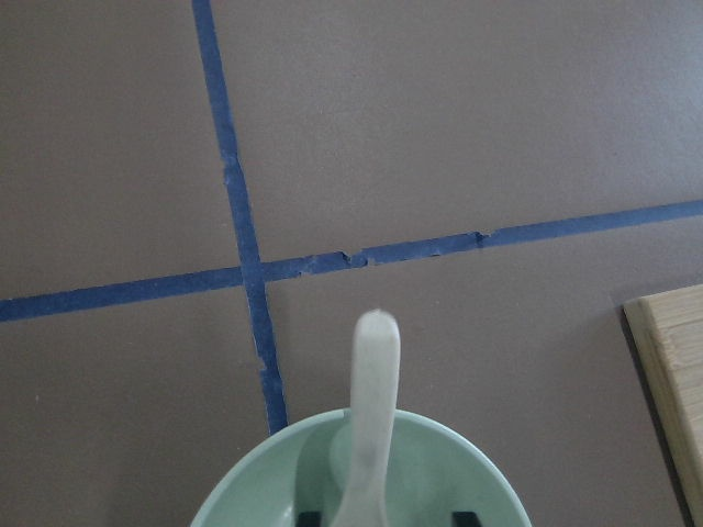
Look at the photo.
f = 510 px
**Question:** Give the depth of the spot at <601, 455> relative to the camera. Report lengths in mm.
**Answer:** 270 mm

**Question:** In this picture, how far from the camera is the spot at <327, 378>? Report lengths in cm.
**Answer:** 24.8 cm

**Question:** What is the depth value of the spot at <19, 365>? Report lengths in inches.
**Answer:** 8.7 in

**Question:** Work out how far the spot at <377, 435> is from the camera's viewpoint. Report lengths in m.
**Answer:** 0.196 m

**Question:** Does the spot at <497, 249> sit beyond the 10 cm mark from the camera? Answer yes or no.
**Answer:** yes

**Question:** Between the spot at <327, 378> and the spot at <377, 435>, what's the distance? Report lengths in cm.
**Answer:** 5.8 cm

